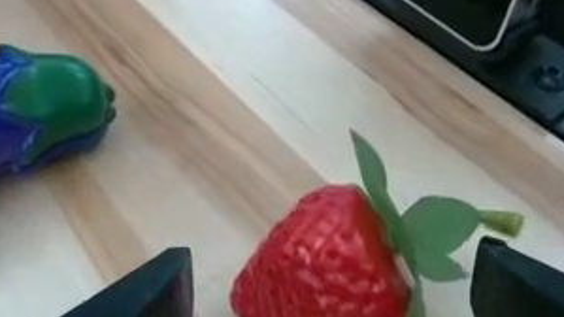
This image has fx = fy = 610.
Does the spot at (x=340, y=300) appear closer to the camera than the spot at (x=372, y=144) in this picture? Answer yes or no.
yes

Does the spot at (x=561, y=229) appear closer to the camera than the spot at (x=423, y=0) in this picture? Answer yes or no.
yes

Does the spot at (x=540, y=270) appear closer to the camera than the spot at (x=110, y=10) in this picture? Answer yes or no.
yes

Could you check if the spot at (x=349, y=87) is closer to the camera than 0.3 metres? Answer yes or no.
yes

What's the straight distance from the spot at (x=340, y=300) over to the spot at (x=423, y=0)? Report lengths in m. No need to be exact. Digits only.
0.10

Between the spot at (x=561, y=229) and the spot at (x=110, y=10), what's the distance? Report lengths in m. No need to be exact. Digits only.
0.15

